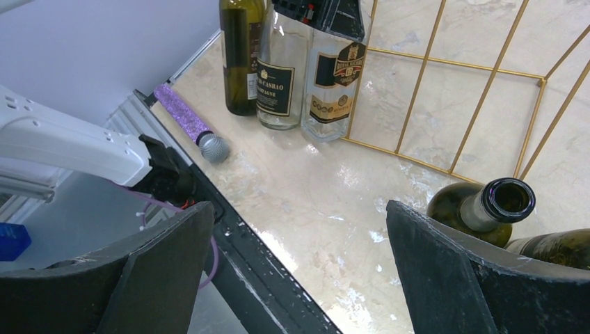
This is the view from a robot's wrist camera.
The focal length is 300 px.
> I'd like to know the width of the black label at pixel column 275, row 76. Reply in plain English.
I'd say 2.3 inches.
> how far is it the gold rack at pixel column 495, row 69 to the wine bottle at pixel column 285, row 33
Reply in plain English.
The distance is about 13.8 inches.
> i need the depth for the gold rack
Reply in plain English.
Its depth is about 19.5 inches.
